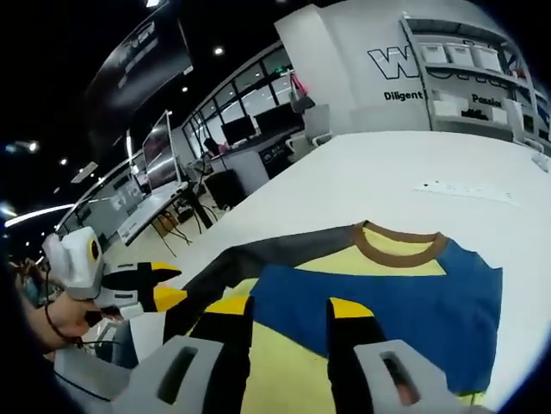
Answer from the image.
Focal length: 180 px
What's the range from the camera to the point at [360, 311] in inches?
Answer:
3.4
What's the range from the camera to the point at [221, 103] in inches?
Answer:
155.1
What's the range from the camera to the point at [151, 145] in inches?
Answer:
20.0
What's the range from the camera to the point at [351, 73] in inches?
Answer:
69.1
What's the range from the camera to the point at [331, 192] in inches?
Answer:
16.1
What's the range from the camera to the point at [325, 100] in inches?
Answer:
81.0
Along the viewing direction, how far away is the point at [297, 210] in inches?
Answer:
15.5
